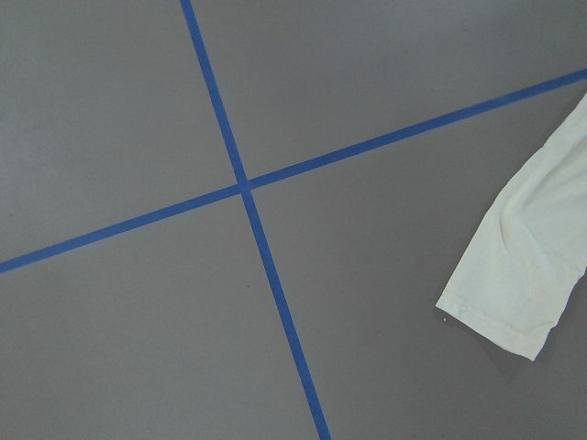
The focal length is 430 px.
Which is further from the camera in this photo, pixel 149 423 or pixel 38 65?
pixel 38 65

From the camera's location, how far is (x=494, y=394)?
0.394m

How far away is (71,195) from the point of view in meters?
0.421

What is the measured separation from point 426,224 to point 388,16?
8.42 inches

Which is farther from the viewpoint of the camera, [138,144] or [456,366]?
[138,144]

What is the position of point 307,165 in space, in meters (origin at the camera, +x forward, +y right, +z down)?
(0.418, 0.013, -0.056)

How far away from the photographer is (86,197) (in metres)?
0.420

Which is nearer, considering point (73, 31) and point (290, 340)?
point (290, 340)

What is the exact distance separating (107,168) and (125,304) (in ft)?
0.444

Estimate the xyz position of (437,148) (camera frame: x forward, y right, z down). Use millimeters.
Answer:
(416, 140, -73)

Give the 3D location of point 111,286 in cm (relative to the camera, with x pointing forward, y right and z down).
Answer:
(41.2, -17.6, 6.2)

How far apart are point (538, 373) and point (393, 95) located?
0.974ft

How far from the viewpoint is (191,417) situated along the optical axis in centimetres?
39.9

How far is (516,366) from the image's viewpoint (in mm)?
396

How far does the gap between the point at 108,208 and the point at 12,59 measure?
7.48 inches

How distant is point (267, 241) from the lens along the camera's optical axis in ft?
1.351

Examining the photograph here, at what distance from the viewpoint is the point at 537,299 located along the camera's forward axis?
0.392 metres

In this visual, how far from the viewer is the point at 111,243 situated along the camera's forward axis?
1.363ft

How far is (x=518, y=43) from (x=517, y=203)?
16.3 centimetres

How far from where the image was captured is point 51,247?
41.6 cm

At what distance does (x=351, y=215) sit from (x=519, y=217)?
0.157m
